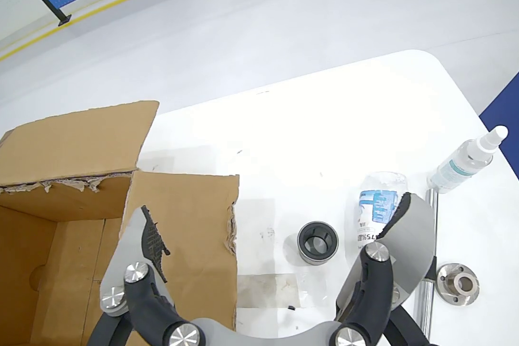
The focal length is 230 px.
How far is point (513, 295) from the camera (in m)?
0.293
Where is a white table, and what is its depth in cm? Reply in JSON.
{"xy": [509, 253], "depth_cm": 31.3}
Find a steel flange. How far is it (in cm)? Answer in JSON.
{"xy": [456, 285], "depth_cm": 29.1}
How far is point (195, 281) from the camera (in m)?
0.236
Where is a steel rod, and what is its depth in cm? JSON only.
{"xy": [423, 305], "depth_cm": 30.0}
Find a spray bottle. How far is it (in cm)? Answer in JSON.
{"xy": [464, 165], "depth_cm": 28.6}
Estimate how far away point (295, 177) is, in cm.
40.9
